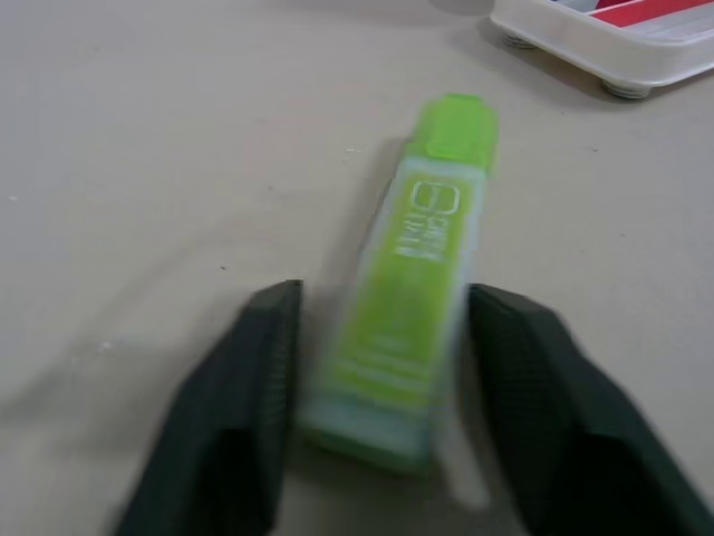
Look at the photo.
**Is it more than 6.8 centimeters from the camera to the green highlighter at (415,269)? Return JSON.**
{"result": true}

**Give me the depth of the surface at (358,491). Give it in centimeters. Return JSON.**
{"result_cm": 8.0}

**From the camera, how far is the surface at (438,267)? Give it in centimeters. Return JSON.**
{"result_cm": 9.8}

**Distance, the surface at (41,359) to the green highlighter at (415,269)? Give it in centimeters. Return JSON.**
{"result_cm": 8.7}

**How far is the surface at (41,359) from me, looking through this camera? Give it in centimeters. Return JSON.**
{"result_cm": 9.8}

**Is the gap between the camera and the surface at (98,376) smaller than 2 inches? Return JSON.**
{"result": false}

